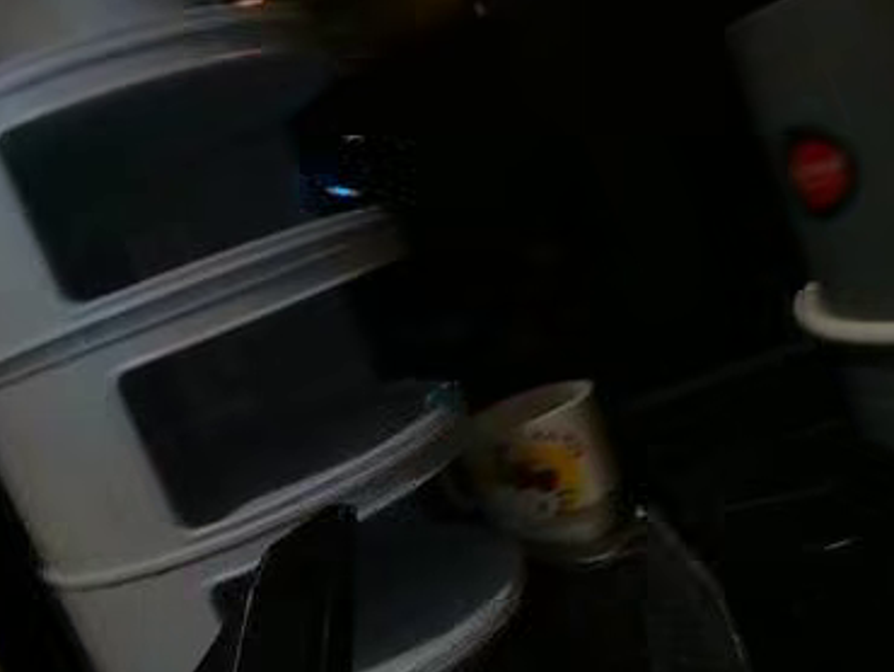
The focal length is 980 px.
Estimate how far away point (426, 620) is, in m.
0.495
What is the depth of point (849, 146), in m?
0.456
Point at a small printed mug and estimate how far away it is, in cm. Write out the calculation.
Location: (537, 460)
Endpoints: (475, 491), (609, 451)
Size in pixels = sqrt((609 - 475)**2 + (491 - 451)**2) = 140 px
Physical size ~ 8.0 cm
Distance from the camera = focal length * physical size / size in pixels = 980 * 8.0 / 140 = 56.0 cm
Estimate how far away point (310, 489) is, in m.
0.434
